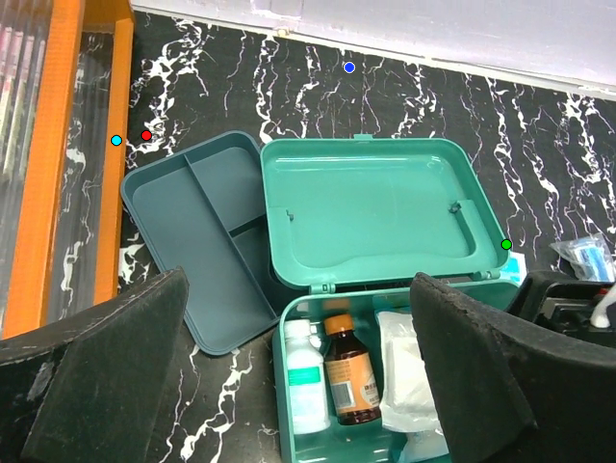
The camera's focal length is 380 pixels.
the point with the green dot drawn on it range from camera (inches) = 13.3
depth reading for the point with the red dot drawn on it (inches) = 17.6
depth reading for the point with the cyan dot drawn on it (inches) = 16.3
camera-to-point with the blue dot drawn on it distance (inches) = 20.9
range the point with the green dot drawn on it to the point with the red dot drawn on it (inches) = 16.0
